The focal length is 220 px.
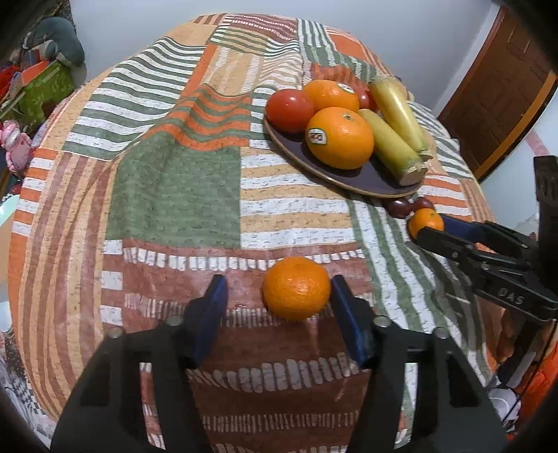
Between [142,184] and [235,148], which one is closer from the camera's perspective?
[142,184]

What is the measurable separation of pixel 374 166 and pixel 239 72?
0.253 m

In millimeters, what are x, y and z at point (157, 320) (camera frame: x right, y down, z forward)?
(-69, 53, 97)

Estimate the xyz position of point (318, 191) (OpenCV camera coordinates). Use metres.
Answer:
(0.030, -0.026, 0.166)

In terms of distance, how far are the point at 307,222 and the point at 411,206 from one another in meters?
0.104

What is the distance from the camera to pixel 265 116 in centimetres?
18.9

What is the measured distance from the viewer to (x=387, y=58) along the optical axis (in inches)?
42.38

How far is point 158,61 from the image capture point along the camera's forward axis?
22.1 centimetres

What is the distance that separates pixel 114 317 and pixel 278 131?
20.2 centimetres

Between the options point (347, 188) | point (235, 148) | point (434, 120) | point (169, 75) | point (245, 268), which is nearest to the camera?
point (245, 268)

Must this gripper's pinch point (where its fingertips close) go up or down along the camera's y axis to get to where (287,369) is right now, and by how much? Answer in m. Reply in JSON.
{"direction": "down", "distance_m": 0.040}

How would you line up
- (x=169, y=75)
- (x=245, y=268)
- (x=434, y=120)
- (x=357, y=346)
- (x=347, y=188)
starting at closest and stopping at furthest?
(x=357, y=346) → (x=245, y=268) → (x=347, y=188) → (x=169, y=75) → (x=434, y=120)

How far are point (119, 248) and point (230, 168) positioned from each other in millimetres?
107

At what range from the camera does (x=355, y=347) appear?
68 millimetres

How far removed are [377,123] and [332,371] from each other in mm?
227

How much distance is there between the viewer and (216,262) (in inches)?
4.93

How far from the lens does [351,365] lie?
0.326ft

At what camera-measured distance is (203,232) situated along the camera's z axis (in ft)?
0.438

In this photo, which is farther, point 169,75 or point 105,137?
point 169,75

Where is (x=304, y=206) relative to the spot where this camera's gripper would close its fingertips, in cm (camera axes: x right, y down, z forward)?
(1.8, -4.9, 2.7)

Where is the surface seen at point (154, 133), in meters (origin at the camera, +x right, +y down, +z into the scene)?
(-0.112, -0.082, 0.155)

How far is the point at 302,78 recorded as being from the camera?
0.907 feet

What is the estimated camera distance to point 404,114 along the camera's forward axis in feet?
0.608

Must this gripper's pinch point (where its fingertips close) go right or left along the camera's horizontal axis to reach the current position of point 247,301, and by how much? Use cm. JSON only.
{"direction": "left", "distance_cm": 1.8}

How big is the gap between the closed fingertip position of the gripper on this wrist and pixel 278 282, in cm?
2.7

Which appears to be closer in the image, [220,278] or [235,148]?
[220,278]

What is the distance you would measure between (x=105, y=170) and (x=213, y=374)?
169 mm
